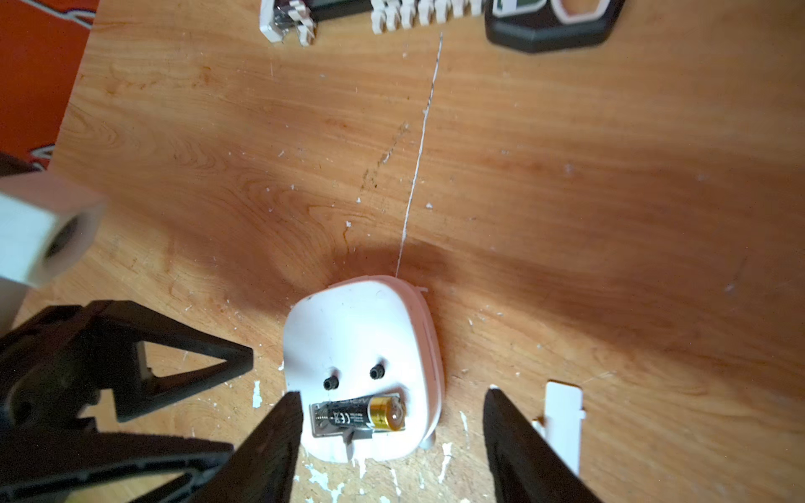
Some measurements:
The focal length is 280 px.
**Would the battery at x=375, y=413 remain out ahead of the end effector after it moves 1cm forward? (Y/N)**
Y

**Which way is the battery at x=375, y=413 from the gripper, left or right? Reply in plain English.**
The battery at x=375, y=413 lies to the gripper's left.

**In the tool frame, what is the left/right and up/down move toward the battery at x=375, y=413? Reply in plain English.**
It's 1.0cm to the left and 4.6cm down.

